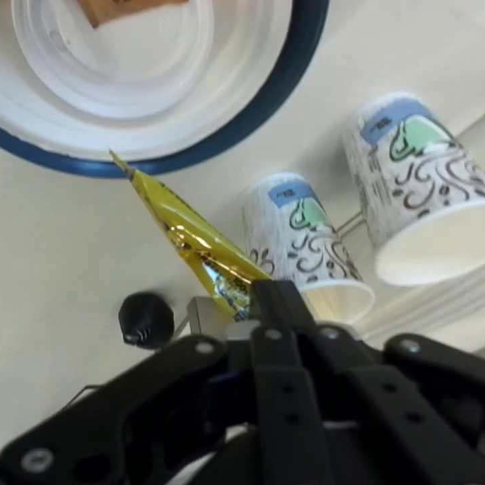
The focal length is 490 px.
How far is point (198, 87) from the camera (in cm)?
25.8
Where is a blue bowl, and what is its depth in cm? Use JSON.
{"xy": [306, 36], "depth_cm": 22.3}
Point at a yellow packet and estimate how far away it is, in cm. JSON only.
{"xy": [222, 267], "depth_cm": 17.1}
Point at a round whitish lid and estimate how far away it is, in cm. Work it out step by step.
Pixel: (123, 68)
Endpoints: (26, 59), (209, 59)
Apparent size = 209 - 26 = 183 px
Physical size ≈ 9.1 cm
Depth = focal length * physical size / apparent size = 490 * 9.1 / 183 = 24.4 cm
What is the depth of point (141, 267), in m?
0.486
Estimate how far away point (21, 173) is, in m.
0.358
